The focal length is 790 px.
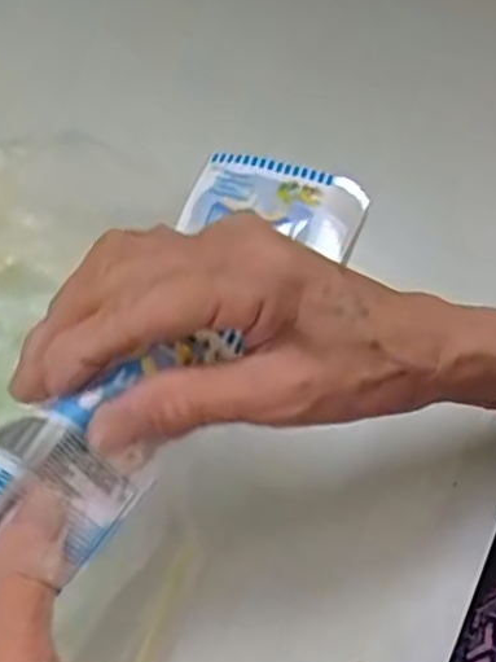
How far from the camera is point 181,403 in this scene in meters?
0.234

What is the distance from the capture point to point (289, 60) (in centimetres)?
59.3

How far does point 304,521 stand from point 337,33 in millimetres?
361

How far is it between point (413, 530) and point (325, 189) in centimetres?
16.6

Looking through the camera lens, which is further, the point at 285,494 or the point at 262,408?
the point at 285,494

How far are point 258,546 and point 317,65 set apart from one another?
384 millimetres

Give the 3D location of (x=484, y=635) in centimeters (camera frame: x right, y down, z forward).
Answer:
(11.6, 14.9, 37.8)

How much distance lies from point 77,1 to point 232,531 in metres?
0.422

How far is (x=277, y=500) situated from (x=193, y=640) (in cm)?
6.7

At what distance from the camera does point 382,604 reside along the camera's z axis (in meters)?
0.336

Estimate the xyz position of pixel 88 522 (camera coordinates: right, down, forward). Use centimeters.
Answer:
(-4.8, 5.9, 24.8)

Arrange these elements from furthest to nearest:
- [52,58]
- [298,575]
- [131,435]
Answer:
[52,58] > [298,575] > [131,435]

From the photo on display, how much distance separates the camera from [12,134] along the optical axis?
66.5cm

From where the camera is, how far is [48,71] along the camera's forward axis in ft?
2.077

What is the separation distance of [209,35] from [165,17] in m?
0.034

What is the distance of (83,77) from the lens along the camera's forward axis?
63.5cm

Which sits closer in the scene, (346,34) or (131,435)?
(131,435)

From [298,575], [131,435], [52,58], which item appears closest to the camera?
[131,435]

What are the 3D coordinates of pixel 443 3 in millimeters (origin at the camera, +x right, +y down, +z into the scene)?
(125, -208, 499)

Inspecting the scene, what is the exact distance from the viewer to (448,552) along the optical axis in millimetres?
345

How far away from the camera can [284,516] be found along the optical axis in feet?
1.144

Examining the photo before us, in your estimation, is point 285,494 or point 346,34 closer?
point 285,494

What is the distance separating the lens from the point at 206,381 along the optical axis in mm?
236
